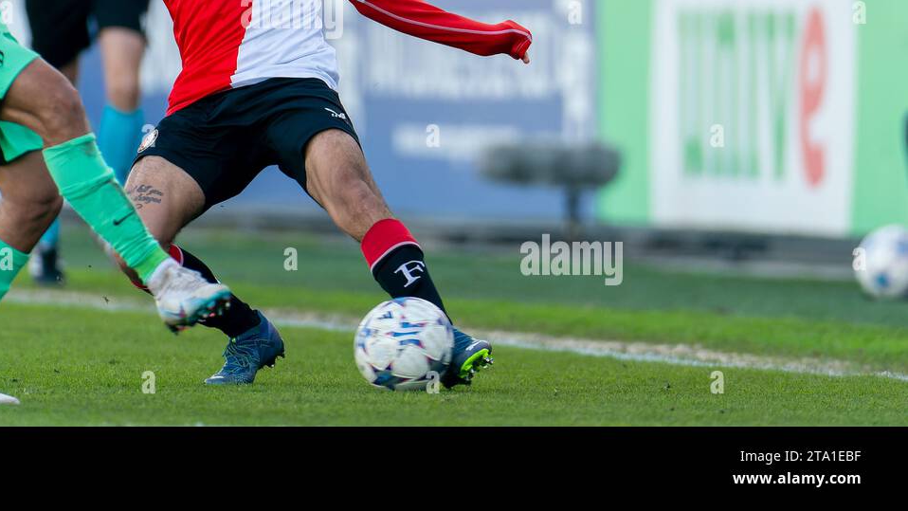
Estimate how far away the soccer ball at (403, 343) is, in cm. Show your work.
Edge pixels: (353, 343), (454, 343)
Actual size ≈ 28.6 cm
Size in pixels = 454 − 353 = 101 px
Focal length ≈ 2430 px
Distance from the camera = focal length × actual size ÷ size in pixels = 2430 × 28.6 ÷ 101 = 688.1 cm
